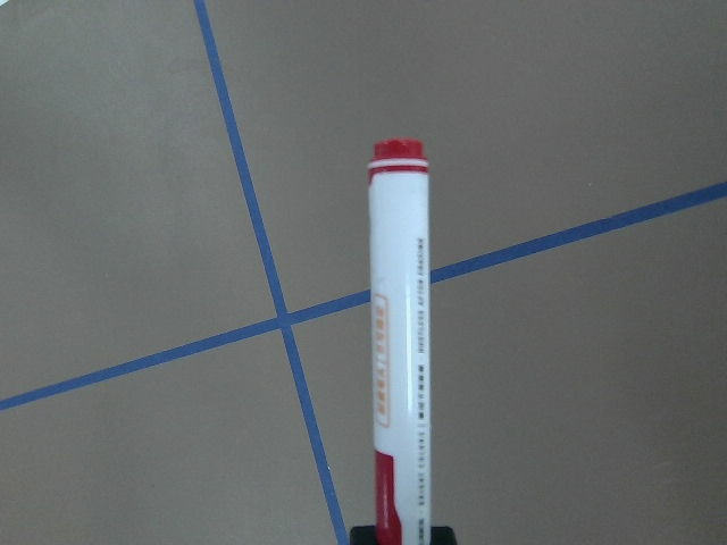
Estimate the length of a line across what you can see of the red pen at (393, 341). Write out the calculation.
Real span ≈ 1.4 cm
Edges: (372, 342), (430, 341)
Span in pixels = √((430 - 372)² + (342 - 341)²) = 58 px
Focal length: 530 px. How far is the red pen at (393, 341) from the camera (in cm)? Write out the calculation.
Depth = focal length × real span / span in pixels = 530 × 1.4 / 58 = 12.8 cm
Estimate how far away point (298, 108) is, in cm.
45.4
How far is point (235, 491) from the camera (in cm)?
47.3
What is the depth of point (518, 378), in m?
0.403
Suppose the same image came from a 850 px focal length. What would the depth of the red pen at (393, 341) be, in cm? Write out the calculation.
Depth = focal length × real span / span in pixels = 850 × 1.4 / 58 = 20.5 cm
